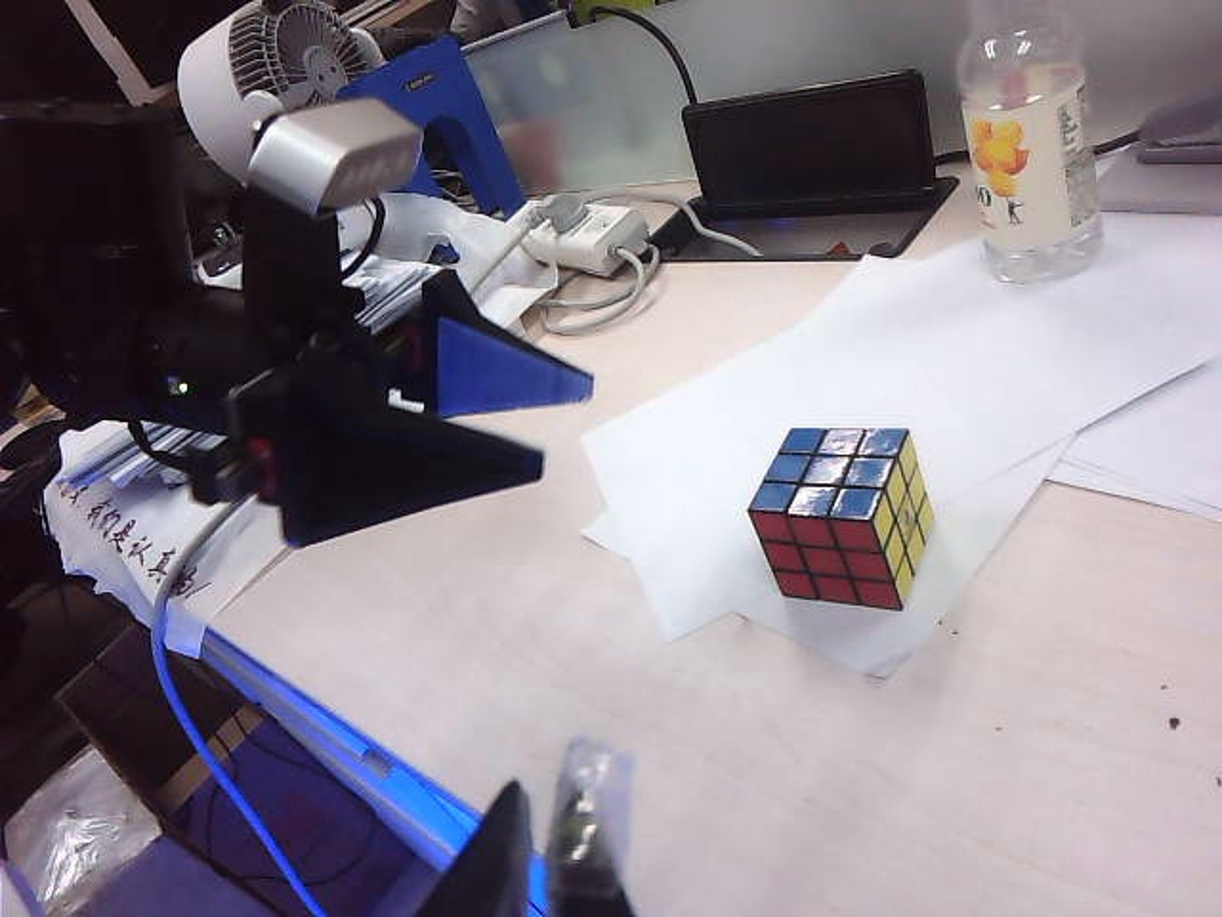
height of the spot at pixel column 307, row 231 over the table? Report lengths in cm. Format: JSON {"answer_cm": 24.1}
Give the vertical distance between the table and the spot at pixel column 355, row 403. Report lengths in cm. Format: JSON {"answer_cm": 19.9}
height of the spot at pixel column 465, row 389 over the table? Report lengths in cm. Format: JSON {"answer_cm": 15.3}
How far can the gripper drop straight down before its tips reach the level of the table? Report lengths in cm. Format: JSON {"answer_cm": 23.1}
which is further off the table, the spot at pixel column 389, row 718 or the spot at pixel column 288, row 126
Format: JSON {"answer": "spot at pixel column 288, row 126"}
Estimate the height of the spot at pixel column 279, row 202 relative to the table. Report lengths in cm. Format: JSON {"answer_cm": 25.5}
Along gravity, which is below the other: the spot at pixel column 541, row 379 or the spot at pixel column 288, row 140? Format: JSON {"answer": "spot at pixel column 541, row 379"}
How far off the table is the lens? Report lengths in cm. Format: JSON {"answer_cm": 30.8}
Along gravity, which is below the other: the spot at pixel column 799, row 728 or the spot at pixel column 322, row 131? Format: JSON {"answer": "spot at pixel column 799, row 728"}
